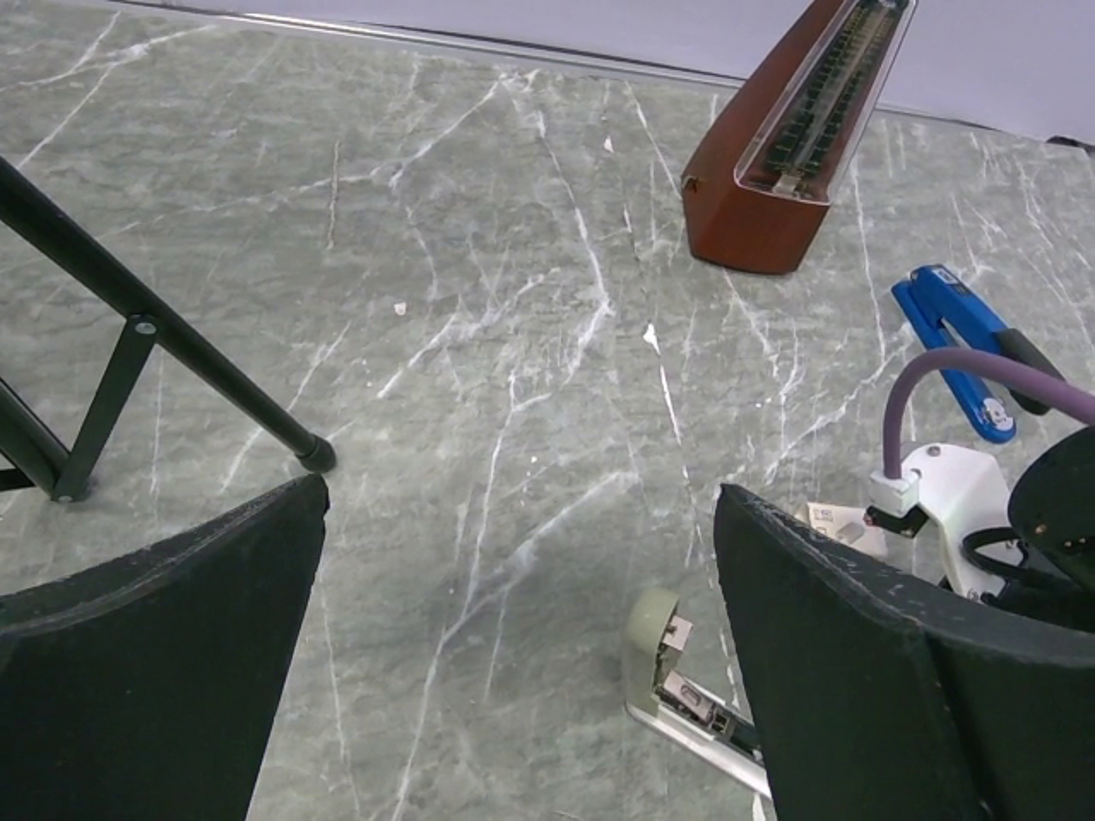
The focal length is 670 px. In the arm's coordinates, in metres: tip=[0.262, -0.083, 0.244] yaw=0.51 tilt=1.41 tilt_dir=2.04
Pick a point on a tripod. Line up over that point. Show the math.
Tripod: at (55, 469)
Where the gripper would land: (422, 668)
Offset right in the image ≈ -0.183 m
Offset up in the image ≈ 0.073 m
Image right, in the arm's axes = (cos(yaw), sin(yaw)) = (cos(0.51), sin(0.51)) = (0.873, 0.488)
Image up, in the arm's axes = (-sin(yaw), cos(yaw)) = (-0.488, 0.873)
Move = offset right × image right + offset up × image up = -0.183 × (0.873, 0.488) + 0.073 × (-0.488, 0.873) = (-0.195, -0.026) m
New position = tip + move = (0.262, -0.083) + (-0.195, -0.026) = (0.067, -0.109) m
Length of the move = √((-0.195)² + (-0.026)²) = 0.197 m
Lined up already (within 0.02 m)? 0.197 ≥ 0.02, so no
